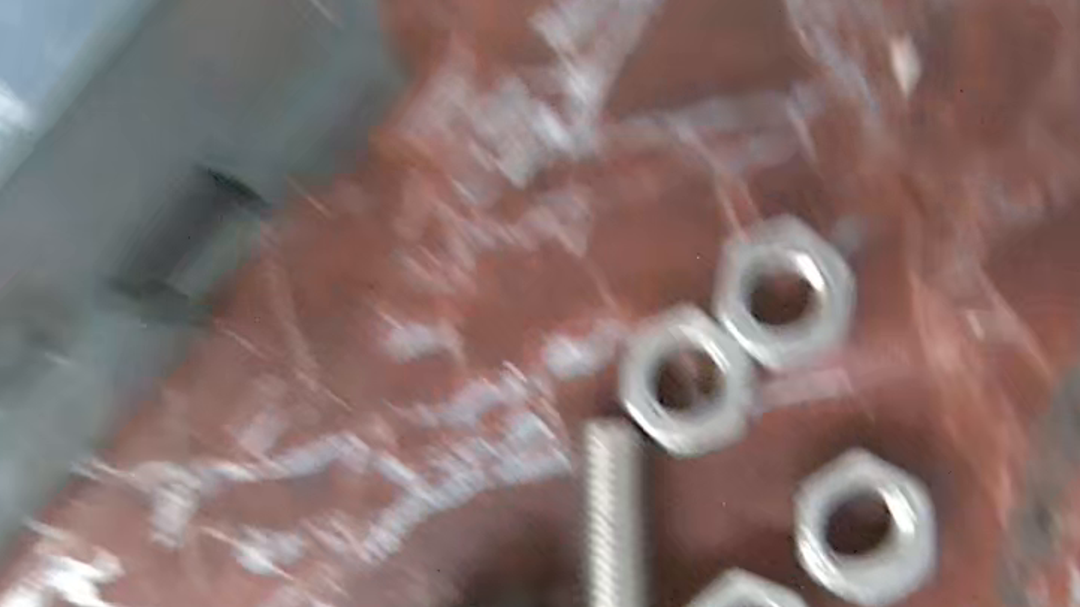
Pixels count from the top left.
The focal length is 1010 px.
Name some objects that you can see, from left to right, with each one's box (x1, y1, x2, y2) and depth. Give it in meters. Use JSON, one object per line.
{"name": "silver hex nut", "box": [618, 305, 754, 457], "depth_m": 0.209}
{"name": "silver hex nut", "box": [714, 217, 856, 371], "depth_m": 0.204}

